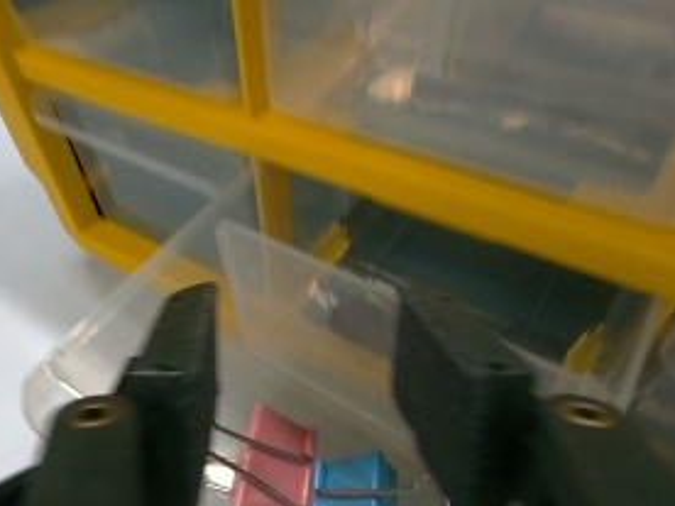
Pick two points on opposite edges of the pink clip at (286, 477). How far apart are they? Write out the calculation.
Actual span ≈ 2.1 cm
Edges: (247, 473), (308, 480)
Span in pixels = √((308 - 247)² + (480 - 473)²) = 61 px
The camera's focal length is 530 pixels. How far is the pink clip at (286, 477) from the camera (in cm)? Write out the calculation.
Distance = focal length · actual span / span in pixels = 530 · 2.1 / 61 = 18.2 cm
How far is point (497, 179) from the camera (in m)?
0.134
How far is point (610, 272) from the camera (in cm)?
12.4
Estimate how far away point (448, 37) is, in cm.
11.9
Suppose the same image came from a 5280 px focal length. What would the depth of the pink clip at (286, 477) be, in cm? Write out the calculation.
Distance = focal length · actual span / span in pixels = 5280 · 2.1 / 61 = 181.8 cm
